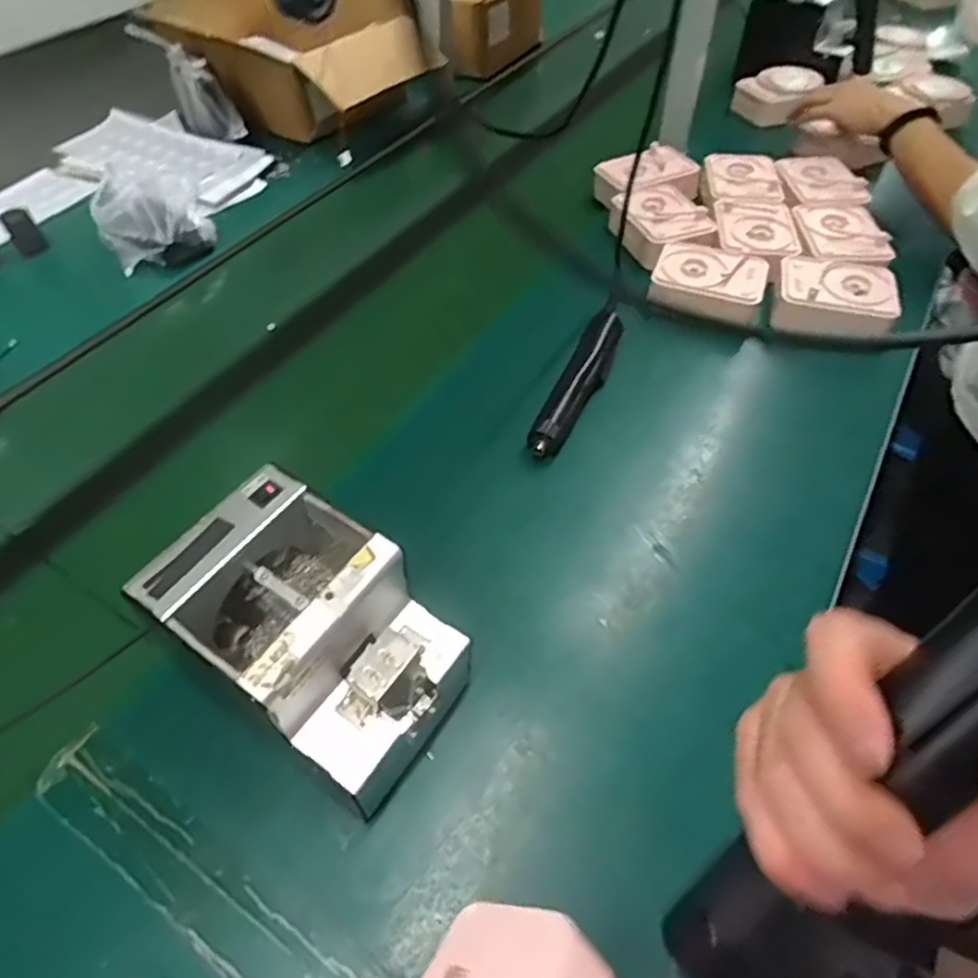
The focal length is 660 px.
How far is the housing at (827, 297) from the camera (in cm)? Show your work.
Opposite edges: (773, 294), (902, 311)
True size: about 15.5 cm
Size in pixels = sqrt((902 - 773)^2 + (311 - 294)^2) = 130 px
Distance = focal length * true size / size in pixels = 660 * 15.5 / 130 = 78.7 cm
